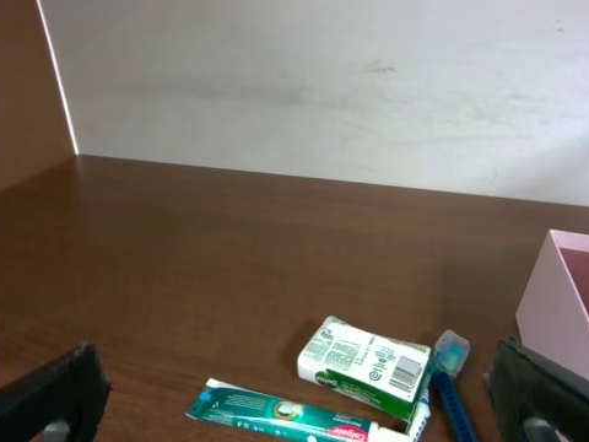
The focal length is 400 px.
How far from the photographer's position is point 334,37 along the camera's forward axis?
0.538 metres

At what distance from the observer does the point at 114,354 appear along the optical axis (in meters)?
0.322

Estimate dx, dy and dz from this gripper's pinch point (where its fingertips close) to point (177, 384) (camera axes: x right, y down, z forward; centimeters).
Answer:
(-8.8, 8.8, 20.1)

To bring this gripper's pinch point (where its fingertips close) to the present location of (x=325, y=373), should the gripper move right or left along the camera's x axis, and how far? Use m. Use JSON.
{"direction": "right", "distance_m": 0.021}

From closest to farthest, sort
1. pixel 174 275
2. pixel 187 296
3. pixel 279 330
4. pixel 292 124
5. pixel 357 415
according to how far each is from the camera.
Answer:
pixel 357 415 → pixel 279 330 → pixel 187 296 → pixel 174 275 → pixel 292 124

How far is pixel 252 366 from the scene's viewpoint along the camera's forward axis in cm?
31.3

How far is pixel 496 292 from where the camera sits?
0.393 metres

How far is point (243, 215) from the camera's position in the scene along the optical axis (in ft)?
1.741

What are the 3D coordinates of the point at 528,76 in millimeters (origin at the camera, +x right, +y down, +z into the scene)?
(302, -186, 506)

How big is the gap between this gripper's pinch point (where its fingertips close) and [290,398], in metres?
0.214

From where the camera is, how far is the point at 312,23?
21.11 inches

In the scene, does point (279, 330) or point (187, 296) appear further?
point (187, 296)

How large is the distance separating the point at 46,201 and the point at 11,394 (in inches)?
22.69

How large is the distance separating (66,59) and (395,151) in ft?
1.782

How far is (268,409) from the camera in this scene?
0.260m

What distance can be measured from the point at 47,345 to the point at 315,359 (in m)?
0.224

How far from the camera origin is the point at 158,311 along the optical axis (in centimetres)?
36.8

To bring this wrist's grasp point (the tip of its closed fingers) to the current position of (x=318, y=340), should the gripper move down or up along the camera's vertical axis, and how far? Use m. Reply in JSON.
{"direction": "down", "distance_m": 0.056}

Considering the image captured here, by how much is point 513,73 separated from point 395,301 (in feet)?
1.150

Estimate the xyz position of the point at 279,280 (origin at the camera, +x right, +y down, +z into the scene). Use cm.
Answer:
(-1.6, 6.1, 40.8)

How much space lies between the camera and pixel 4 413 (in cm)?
6.5

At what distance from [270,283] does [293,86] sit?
313mm

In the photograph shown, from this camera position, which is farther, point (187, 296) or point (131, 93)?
point (131, 93)

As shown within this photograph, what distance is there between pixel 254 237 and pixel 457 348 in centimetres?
26.0

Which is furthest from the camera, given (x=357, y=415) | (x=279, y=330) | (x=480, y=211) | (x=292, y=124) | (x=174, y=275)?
(x=292, y=124)

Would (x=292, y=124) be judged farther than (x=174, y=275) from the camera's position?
Yes

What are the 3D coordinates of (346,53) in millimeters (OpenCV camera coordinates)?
(71, -229, 544)
